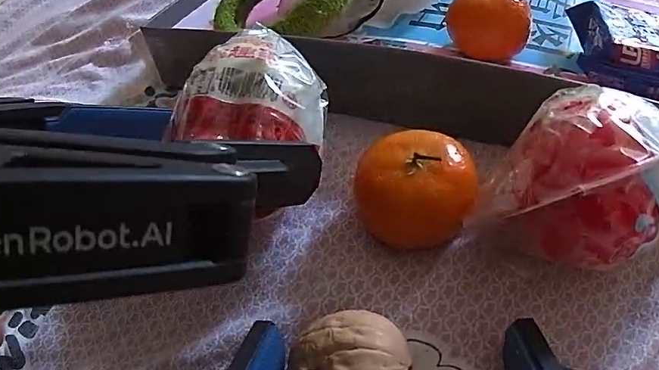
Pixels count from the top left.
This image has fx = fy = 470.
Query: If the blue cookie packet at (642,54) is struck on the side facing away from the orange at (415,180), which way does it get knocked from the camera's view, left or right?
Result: left
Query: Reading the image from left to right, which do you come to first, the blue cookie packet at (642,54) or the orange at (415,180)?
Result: the orange
